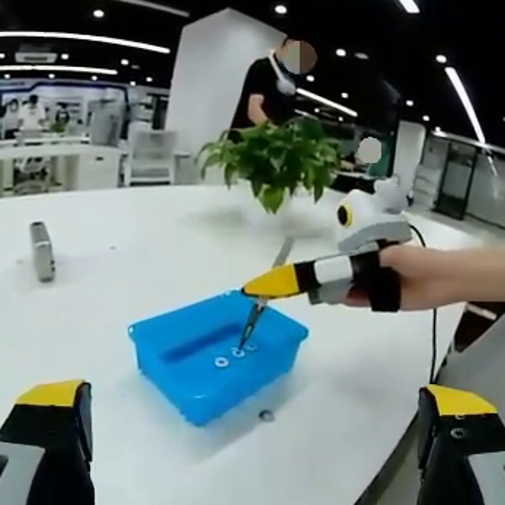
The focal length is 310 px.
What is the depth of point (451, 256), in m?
0.263
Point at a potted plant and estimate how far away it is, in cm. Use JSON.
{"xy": [278, 159], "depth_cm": 72.7}
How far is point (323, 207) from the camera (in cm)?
133.6
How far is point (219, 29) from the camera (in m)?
2.745
